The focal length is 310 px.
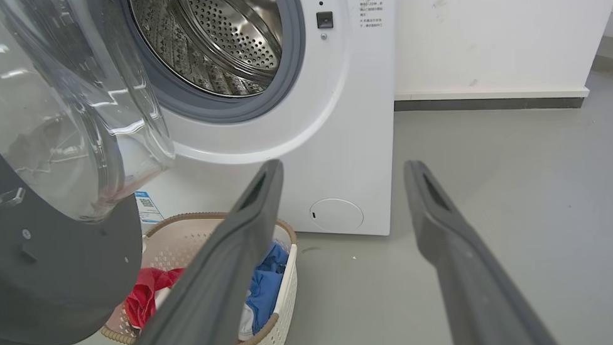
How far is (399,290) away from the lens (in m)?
0.617

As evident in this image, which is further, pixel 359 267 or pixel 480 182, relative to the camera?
pixel 480 182

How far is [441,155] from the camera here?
898mm

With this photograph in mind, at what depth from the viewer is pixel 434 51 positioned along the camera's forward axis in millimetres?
949

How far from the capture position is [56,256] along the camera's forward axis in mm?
219

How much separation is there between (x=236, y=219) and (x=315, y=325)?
1.899 ft

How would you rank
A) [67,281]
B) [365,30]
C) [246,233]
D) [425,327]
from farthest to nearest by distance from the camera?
1. [425,327]
2. [365,30]
3. [67,281]
4. [246,233]

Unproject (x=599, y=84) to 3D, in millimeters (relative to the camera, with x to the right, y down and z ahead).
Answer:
(1124, -335, 1052)

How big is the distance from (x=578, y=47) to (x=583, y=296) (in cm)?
76.9

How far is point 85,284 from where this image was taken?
9.18 inches

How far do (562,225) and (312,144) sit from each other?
0.605 metres

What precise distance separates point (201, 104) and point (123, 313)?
0.371 meters

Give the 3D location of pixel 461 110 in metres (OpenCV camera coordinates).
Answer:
(0.555, -0.220, 1.059)

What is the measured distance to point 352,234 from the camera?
0.696m

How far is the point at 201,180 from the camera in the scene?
66.5 centimetres

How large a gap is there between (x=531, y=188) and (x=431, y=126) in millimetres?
365

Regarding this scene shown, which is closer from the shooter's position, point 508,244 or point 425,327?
point 425,327

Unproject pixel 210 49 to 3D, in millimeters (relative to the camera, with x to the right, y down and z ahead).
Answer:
(-269, -343, 878)

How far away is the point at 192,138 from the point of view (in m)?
0.613

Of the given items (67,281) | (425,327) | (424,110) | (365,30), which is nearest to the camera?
(67,281)

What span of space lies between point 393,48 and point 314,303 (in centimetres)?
49.0

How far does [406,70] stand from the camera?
100.6 centimetres

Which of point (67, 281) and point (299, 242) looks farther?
point (299, 242)
